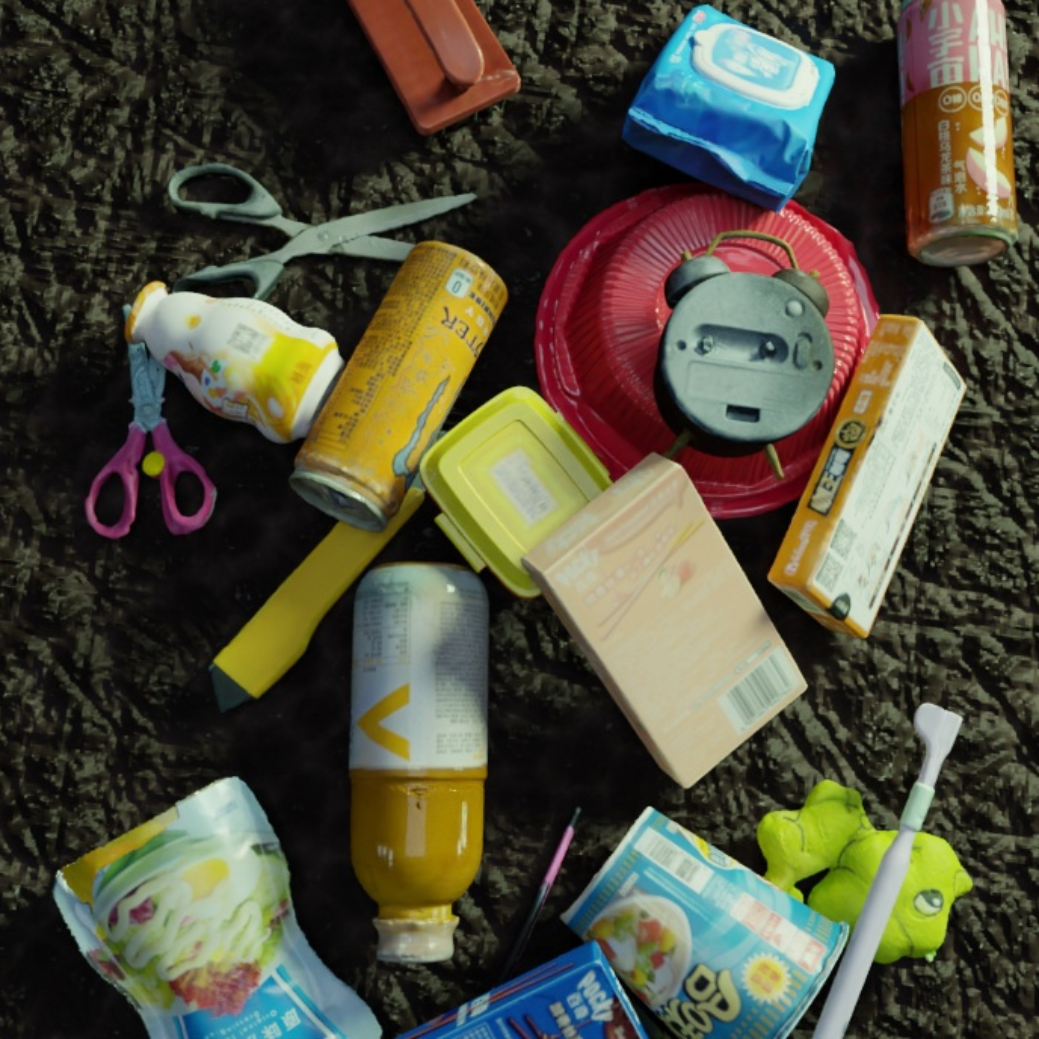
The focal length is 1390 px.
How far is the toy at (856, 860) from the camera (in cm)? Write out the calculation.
Opposite edges: (760, 820), (947, 924)
Real span: about 10.8 cm
Apparent span = sqrt((947 - 760)^2 + (924 - 820)^2) = 214 px
Distance = focal length * real span / apparent span = 1390 * 10.8 / 214 = 70.1 cm
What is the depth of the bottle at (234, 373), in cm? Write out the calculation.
Opposite edges: (129, 307), (323, 401)
Real span: about 11.1 cm
Apparent span = sqrt((323 - 129)^2 + (401 - 307)^2) = 216 px
Distance = focal length * real span / apparent span = 1390 * 11.1 / 216 = 71.4 cm
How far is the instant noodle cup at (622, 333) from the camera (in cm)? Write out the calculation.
Opposite edges: (737, 198), (617, 476)
Real span: about 16.0 cm
Apparent span = sqrt((737 - 617)^2 + (476 - 198)^2) = 303 px
Distance = focal length * real span / apparent span = 1390 * 16.0 / 303 = 73.4 cm
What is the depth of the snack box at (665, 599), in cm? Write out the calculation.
Opposite edges: (597, 495), (756, 733)
Real span: about 13.9 cm
Apparent span = sqrt((756 - 597)^2 + (733 - 495)^2) = 286 px
Distance = focal length * real span / apparent span = 1390 * 13.9 / 286 = 67.6 cm
